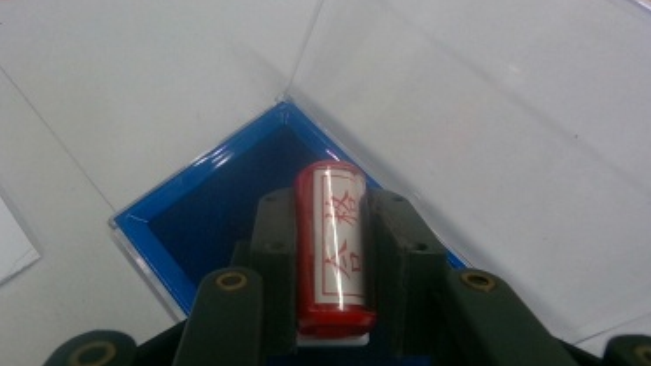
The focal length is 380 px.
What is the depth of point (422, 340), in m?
0.076
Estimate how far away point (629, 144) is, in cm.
17.7
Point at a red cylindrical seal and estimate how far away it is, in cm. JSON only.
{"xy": [335, 314], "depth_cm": 8.4}
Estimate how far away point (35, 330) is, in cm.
13.4
